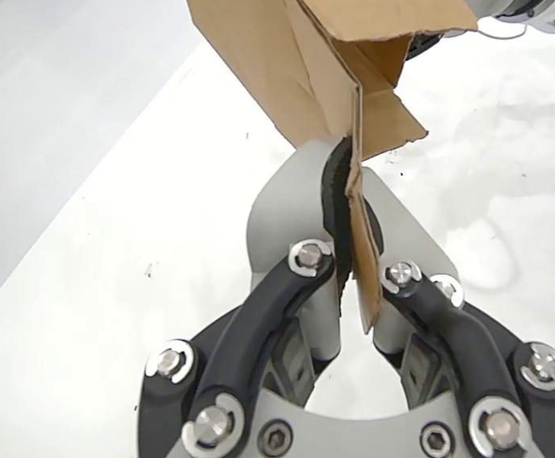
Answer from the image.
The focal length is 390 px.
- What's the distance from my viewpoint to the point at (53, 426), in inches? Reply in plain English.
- The point at (53, 426) is at a depth of 13.7 inches.
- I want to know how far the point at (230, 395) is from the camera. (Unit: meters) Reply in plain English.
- Along the camera's viewing axis, the point at (230, 395) is 0.070 meters out.
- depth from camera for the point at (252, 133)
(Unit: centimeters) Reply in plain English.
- Measured from the camera, the point at (252, 133) is 44.8 centimeters away.
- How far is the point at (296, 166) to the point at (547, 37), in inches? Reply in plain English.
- The estimated distance from the point at (547, 37) to the point at (296, 166) is 20.6 inches.
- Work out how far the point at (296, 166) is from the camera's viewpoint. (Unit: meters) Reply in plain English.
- Relative to the camera, the point at (296, 166) sits at a depth of 0.114 meters.
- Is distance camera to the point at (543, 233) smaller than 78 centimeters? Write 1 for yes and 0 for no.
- 1
